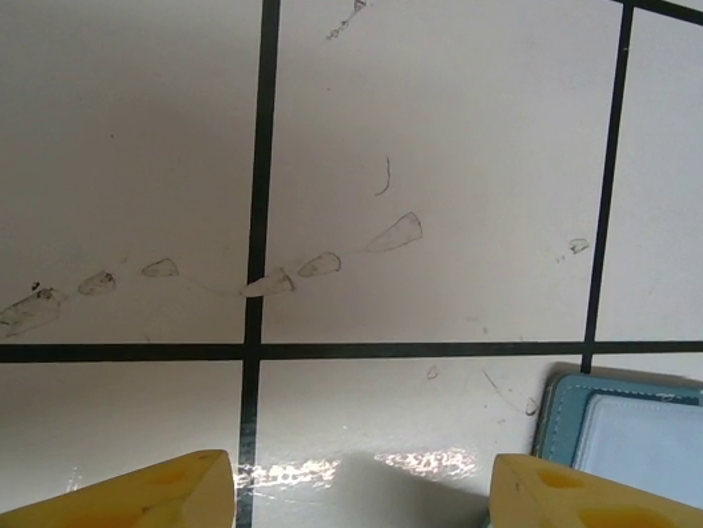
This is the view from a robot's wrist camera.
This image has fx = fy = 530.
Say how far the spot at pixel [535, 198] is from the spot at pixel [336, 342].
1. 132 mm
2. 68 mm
2

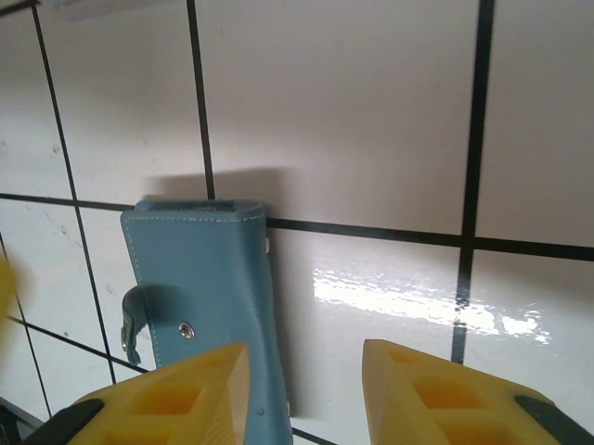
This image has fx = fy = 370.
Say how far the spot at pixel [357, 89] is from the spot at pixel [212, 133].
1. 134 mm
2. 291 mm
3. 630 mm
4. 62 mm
4

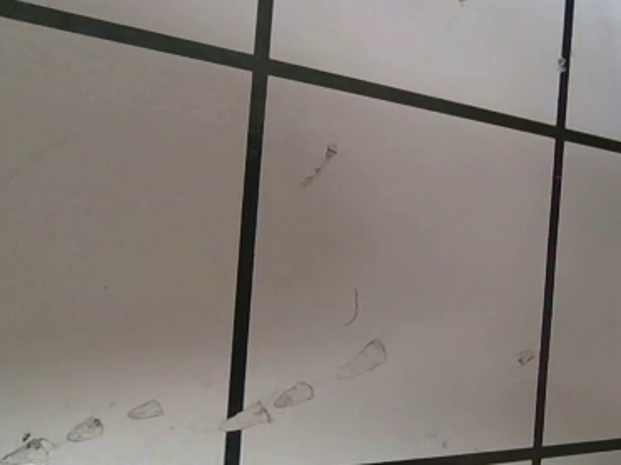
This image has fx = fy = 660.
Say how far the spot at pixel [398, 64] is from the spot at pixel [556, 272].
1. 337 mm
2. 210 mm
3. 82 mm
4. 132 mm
3

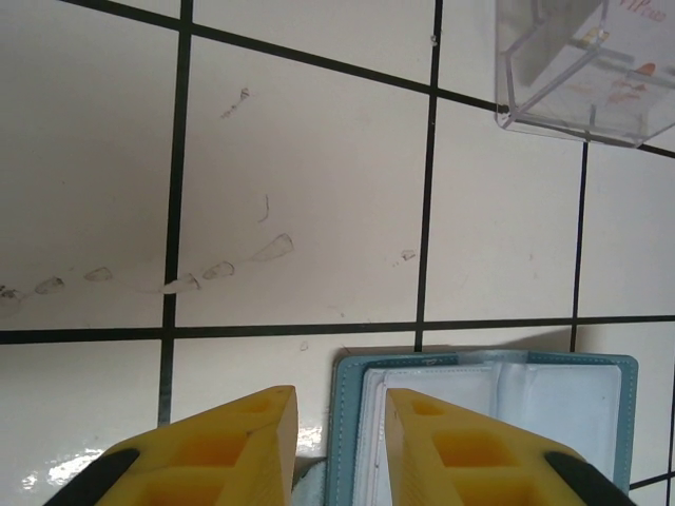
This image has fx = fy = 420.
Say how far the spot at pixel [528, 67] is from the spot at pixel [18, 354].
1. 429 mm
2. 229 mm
2

